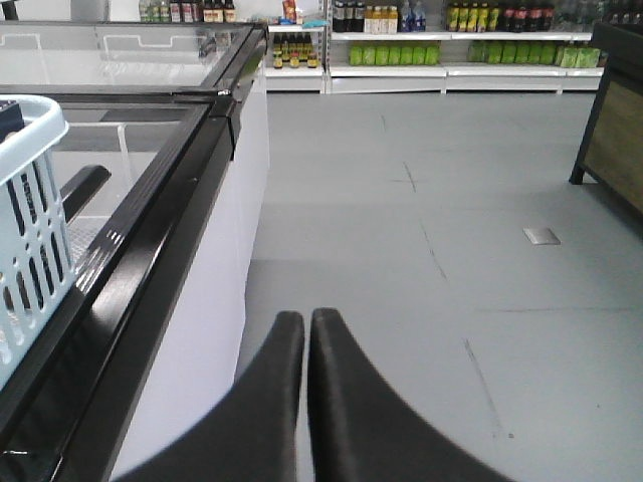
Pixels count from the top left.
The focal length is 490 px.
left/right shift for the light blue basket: 19.0 cm to the left.
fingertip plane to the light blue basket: 21.8 cm.
